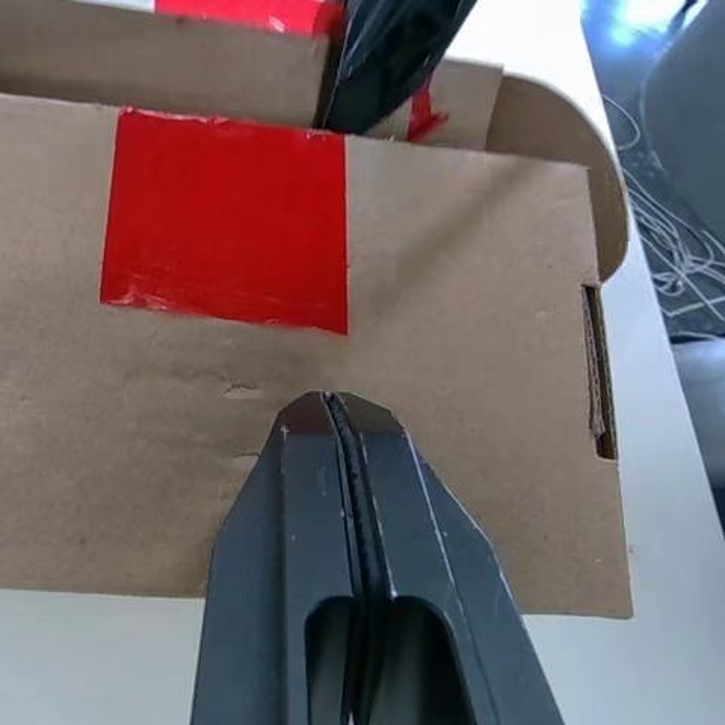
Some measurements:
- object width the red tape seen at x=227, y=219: 2 inches
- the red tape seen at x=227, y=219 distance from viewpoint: 5 inches
